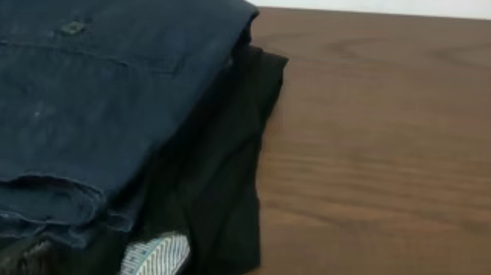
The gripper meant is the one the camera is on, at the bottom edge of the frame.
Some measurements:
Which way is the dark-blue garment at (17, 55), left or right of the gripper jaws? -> left
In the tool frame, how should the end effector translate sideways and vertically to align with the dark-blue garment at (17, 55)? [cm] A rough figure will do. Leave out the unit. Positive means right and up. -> -15, -3
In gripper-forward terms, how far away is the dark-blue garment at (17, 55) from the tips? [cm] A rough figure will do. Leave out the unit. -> 18
